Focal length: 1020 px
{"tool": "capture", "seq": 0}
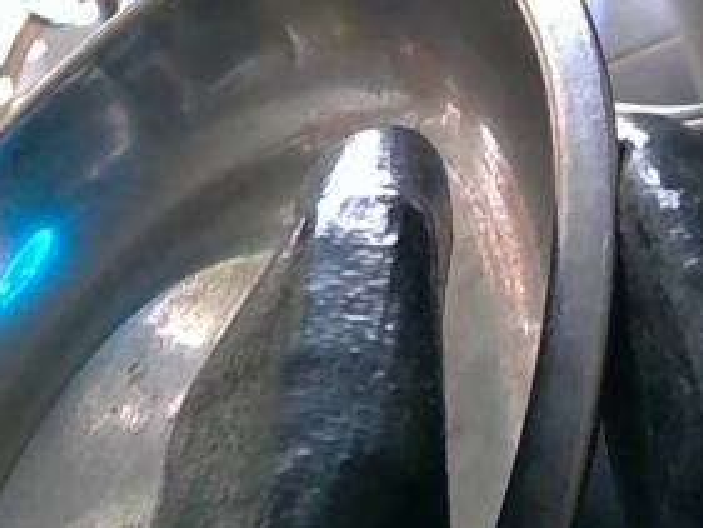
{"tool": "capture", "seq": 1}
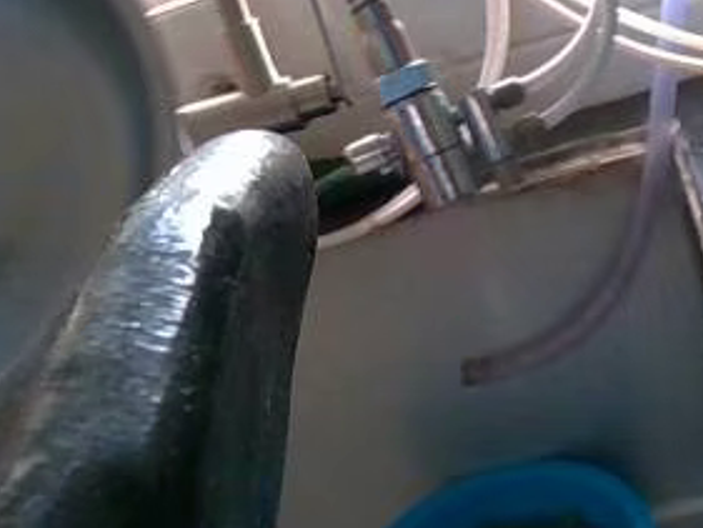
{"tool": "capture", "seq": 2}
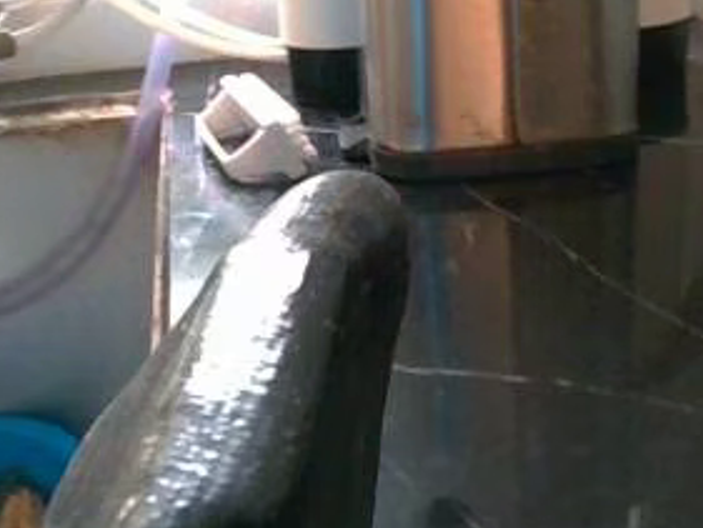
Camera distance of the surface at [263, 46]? Roughly 50.2 cm
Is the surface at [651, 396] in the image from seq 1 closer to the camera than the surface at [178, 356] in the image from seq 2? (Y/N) N
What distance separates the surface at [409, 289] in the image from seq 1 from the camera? Roughly 54.2 cm
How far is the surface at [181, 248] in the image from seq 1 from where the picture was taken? Roughly 7.0 cm
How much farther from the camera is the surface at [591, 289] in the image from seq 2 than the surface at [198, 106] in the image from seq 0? 7.3 cm
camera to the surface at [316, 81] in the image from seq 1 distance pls Roughly 52.2 cm
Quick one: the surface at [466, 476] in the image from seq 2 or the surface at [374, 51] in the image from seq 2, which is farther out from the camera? The surface at [374, 51] in the image from seq 2
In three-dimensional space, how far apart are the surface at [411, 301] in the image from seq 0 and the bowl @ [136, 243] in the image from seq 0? Roughly 15.5 cm
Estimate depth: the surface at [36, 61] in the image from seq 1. Roughly 30.7 cm
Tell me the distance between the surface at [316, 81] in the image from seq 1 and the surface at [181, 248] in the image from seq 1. Roughly 46.2 cm
